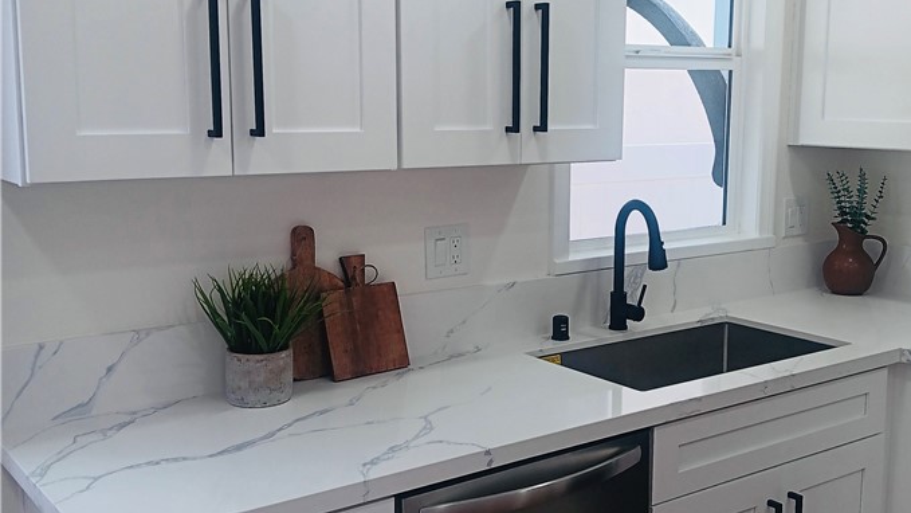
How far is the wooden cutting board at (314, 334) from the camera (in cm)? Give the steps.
Edges: (311, 227), (319, 379)
Actual size ≈ 33.9 cm
Size in pixels = √((319 - 311)² + (379 - 227)²) = 152 px
Focal length ≈ 1030 px
Depth = focal length × actual size / size in pixels = 1030 × 33.9 / 152 = 229.7 cm
